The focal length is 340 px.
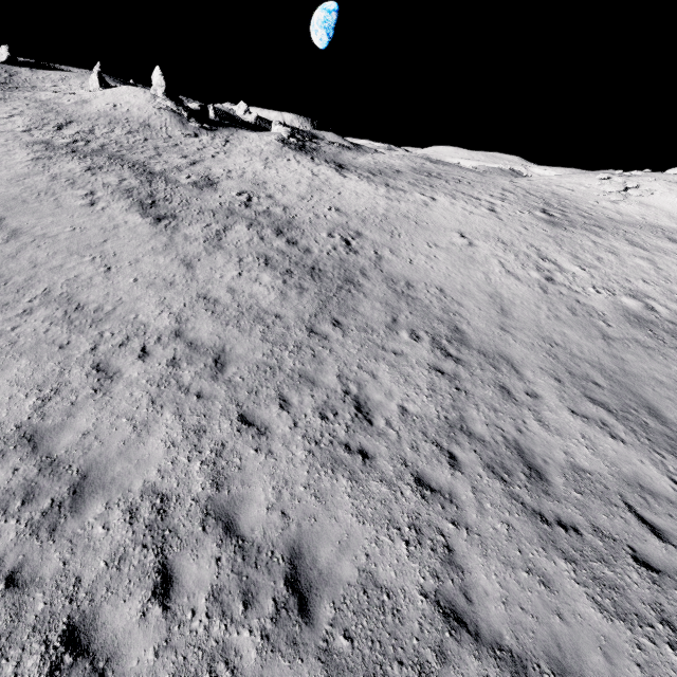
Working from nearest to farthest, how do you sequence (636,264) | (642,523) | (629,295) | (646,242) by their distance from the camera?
(642,523), (629,295), (636,264), (646,242)

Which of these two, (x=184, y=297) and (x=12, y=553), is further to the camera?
(x=184, y=297)

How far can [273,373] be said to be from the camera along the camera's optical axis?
362 inches

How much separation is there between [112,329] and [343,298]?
298 inches

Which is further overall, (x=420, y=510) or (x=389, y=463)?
(x=389, y=463)

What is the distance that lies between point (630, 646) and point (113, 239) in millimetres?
18808

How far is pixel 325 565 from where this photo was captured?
17.9 feet

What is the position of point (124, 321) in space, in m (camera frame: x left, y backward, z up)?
(6.42, -10.14, 0.52)

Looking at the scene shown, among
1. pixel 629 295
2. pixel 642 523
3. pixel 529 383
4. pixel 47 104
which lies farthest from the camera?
pixel 47 104

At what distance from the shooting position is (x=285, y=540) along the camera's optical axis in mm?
5707

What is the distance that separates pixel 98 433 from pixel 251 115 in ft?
279

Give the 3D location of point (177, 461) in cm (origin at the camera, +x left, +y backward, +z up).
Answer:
(316, -663, -241)

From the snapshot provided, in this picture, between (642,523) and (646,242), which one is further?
(646,242)

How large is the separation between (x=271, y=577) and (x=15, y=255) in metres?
14.4

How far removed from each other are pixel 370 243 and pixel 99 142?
84.1 ft

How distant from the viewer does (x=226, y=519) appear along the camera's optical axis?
5.85m

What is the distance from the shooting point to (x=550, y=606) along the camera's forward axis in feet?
17.8

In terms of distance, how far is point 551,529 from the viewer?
6582mm

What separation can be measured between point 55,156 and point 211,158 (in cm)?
1063

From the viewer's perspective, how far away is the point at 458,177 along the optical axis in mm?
36031

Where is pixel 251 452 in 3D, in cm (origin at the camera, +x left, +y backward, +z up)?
(182, -705, -237)

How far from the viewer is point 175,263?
13297 mm

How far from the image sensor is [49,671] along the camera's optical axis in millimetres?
4059
